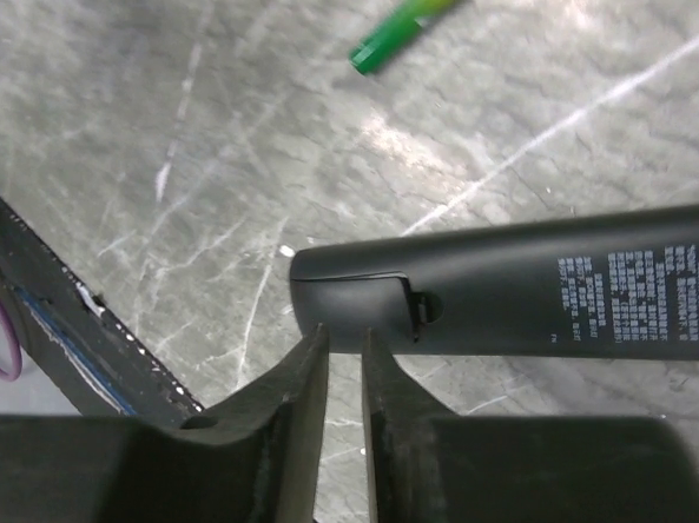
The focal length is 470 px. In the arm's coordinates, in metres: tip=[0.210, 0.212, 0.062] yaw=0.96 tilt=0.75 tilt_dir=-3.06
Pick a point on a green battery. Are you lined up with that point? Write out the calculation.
Green battery: at (376, 55)
Spot straight below the gripper: (387, 307)
Gap right in the image ≈ -0.012 m
Gap up in the image ≈ 0.088 m
Image right, in the arm's axes = (cos(yaw), sin(yaw)) = (cos(0.96), sin(0.96)) = (0.574, 0.819)
Image up, in the arm's axes = (-sin(yaw), cos(yaw)) = (-0.819, 0.574)
Move = gap right × image right + gap up × image up = -0.012 × (0.574, 0.819) + 0.088 × (-0.819, 0.574) = (-0.079, 0.041) m
Goal = tip + move = (0.210, 0.212) + (-0.079, 0.041) = (0.131, 0.253) m
Distance to move = √((-0.079)² + 0.041²) = 0.089 m
Lined up (within 0.02 m)? 0.089 ≥ 0.02, so no
